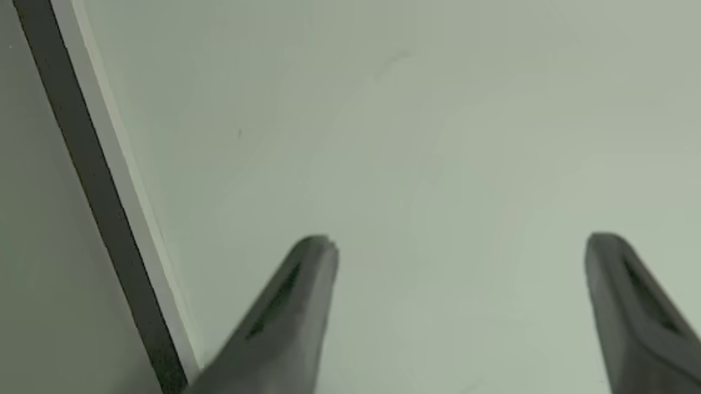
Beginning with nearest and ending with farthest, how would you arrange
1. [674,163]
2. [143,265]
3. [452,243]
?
[674,163], [452,243], [143,265]

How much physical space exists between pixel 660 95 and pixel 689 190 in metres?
0.110

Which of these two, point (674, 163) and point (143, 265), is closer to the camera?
point (674, 163)

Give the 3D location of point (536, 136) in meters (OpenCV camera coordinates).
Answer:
(0.184, -0.061, 0.587)

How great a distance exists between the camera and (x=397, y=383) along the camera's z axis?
0.794 m

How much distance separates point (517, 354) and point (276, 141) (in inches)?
15.06

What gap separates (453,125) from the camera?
604 millimetres

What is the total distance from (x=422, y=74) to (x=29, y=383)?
1.671 feet

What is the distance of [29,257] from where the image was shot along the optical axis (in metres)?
0.669

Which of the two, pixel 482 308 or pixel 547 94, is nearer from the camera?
pixel 547 94

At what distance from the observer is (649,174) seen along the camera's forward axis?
57.7 cm

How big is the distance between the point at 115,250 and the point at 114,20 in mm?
280

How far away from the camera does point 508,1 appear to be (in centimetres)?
53.4

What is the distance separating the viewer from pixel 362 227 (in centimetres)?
68.9

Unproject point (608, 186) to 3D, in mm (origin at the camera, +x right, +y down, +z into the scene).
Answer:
(264, -11, 594)

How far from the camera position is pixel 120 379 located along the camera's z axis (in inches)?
31.83

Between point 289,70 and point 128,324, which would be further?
point 128,324

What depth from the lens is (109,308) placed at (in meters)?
0.785

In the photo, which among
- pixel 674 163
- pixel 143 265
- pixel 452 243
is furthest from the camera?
pixel 143 265

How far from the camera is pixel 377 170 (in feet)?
2.129

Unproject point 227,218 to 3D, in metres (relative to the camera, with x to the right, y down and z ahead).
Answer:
(-0.138, 0.024, 0.728)

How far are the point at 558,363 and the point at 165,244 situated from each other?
0.498 m

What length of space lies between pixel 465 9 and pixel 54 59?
422mm
